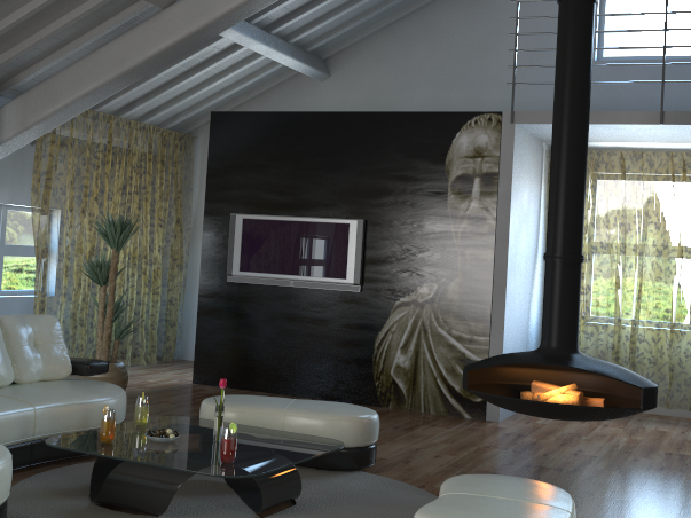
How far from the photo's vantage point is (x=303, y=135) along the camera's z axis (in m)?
9.31

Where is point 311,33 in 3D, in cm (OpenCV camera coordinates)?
(-35, -232, 1036)

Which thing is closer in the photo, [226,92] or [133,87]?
[133,87]

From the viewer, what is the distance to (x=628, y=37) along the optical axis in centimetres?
1000

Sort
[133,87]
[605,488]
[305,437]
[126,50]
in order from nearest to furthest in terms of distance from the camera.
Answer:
[305,437]
[605,488]
[126,50]
[133,87]

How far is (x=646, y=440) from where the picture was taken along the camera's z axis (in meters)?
8.16

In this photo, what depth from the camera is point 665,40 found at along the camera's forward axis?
8.11 meters

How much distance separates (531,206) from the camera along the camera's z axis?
30.6 feet

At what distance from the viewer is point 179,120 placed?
11167 mm

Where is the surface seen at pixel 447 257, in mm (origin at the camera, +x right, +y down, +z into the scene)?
(874, -18, 8777)

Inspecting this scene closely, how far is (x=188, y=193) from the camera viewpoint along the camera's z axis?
1861cm

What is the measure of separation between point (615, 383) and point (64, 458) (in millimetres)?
3435

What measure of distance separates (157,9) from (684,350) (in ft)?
30.0

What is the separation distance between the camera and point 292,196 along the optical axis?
9329mm

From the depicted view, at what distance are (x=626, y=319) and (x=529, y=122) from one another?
6.44 m

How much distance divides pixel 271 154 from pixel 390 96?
6.36ft

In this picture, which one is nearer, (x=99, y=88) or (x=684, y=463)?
(x=684, y=463)

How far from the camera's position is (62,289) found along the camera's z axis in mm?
14490

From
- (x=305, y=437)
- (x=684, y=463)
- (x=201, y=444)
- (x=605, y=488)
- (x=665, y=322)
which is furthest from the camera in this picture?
(x=665, y=322)

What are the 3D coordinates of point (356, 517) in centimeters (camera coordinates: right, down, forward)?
(5, 127, 508)

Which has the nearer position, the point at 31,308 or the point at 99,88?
the point at 99,88

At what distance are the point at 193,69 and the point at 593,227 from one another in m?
7.06

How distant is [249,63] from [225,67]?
252 mm
